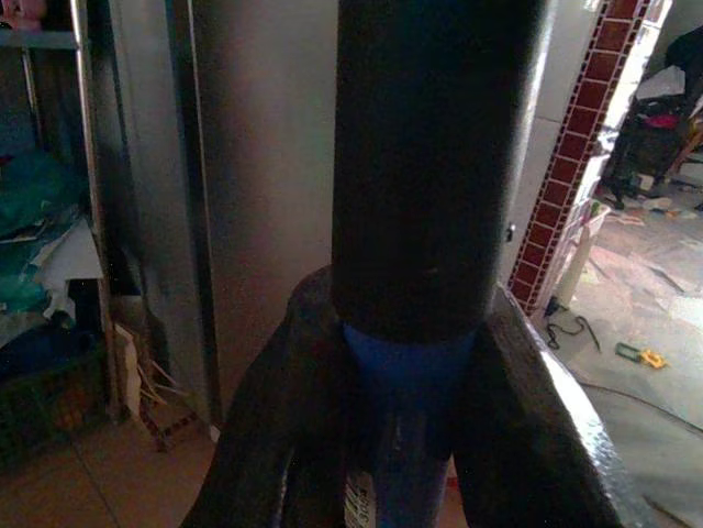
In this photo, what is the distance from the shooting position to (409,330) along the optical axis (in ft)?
0.202

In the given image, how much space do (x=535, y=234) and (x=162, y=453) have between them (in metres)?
0.951

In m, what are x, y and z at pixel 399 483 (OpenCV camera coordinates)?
(0.008, 0.040, 0.080)

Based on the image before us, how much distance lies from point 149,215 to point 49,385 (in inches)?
14.88

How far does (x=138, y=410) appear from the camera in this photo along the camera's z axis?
96.4 centimetres

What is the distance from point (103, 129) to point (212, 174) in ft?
1.015

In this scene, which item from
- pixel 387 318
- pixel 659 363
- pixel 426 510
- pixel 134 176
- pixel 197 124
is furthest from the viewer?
pixel 659 363

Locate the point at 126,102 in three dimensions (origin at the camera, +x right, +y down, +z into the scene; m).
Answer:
(-0.382, -0.258, 0.740)

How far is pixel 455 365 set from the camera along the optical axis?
0.067m

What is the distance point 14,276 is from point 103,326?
0.798 feet

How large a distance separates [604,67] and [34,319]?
1.140 metres

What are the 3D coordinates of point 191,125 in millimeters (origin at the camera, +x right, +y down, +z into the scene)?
(-235, -189, 637)

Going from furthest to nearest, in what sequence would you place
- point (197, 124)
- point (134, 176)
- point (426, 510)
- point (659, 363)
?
1. point (659, 363)
2. point (134, 176)
3. point (197, 124)
4. point (426, 510)

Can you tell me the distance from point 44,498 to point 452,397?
1089mm

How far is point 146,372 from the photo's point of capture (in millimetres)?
948

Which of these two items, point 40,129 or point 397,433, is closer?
point 397,433

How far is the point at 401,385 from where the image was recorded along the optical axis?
0.218ft

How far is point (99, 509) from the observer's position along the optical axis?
84.7 cm

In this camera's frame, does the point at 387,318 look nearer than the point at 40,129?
Yes

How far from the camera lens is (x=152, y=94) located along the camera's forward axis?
67.7 centimetres

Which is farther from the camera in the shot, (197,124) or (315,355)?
(197,124)

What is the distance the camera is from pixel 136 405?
96.1 cm

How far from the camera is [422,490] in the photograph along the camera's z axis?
83 millimetres
